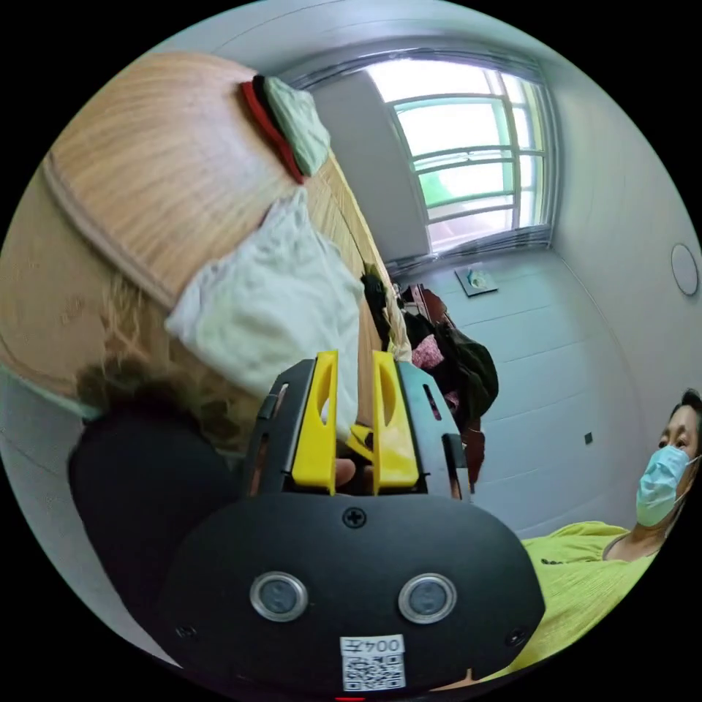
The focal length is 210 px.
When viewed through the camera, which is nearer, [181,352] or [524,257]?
[181,352]

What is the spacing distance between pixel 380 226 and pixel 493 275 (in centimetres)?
155.3

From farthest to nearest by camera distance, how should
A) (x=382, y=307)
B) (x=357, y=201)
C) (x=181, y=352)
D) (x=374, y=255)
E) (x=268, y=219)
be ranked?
(x=357, y=201), (x=374, y=255), (x=382, y=307), (x=268, y=219), (x=181, y=352)

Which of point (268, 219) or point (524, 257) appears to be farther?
point (524, 257)

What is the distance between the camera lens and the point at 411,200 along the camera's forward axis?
1789mm

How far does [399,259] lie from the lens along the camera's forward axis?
8.105ft

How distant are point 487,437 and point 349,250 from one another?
1914 mm

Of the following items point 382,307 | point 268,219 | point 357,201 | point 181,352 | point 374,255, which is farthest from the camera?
point 357,201

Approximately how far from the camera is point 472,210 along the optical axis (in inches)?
73.17

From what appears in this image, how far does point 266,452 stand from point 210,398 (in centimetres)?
12.5

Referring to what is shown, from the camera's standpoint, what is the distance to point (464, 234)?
7.193ft

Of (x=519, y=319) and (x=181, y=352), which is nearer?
(x=181, y=352)

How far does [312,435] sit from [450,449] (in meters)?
0.053

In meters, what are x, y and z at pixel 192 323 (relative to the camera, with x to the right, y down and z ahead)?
(-0.108, -0.023, 0.114)

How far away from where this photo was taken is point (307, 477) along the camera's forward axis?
0.199 feet

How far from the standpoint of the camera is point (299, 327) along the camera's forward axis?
231 mm

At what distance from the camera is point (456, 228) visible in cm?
212.7

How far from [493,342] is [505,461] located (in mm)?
1201

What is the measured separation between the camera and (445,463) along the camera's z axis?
0.210 ft

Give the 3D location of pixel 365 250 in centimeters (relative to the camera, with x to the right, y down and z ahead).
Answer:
(7.3, -57.8, 103.1)

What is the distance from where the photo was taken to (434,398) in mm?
89

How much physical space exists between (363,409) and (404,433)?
363 mm

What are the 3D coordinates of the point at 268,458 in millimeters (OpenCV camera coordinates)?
(-30, 36, 65)
